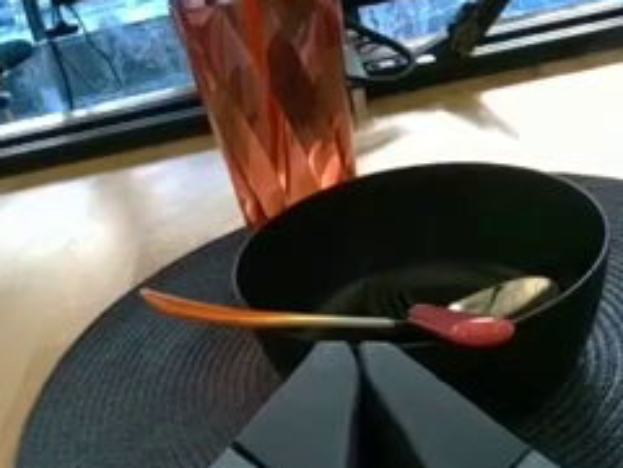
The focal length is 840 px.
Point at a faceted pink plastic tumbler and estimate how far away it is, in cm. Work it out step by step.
Location: (279, 113)
Edge pixels: (208, 113), (343, 66)
Size in pixels = sqrt((343 - 208)^2 + (113 - 66)^2) = 143 px
Actual size: about 7.6 cm
Depth = focal length * actual size / size in pixels = 840 * 7.6 / 143 = 44.6 cm
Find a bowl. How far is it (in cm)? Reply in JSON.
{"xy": [406, 237], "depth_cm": 44.1}
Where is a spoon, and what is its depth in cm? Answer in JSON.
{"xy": [473, 326], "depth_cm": 29.4}
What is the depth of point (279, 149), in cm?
44.8
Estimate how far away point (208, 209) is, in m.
0.593
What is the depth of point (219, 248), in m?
0.528
